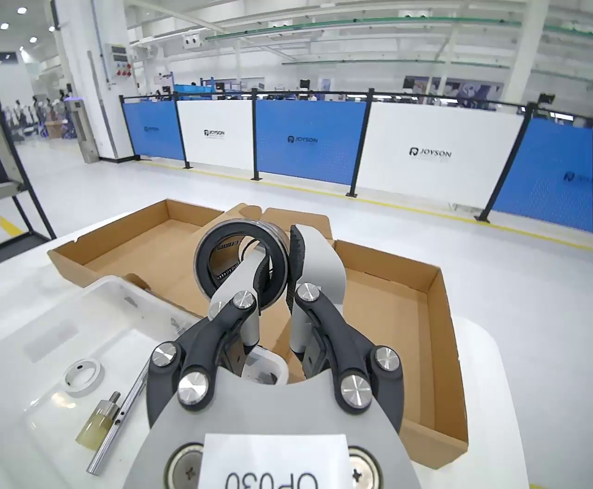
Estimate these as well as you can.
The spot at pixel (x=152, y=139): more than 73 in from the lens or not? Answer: Yep.
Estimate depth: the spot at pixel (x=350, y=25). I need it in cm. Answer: 330.2 cm.
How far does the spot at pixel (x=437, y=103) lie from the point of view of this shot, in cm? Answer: 217.4 cm.
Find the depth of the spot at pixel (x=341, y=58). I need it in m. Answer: 3.524 m.
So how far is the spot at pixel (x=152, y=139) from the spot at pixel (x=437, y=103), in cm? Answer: 419.1 cm.
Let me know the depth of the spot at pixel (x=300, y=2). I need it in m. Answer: 3.414 m.
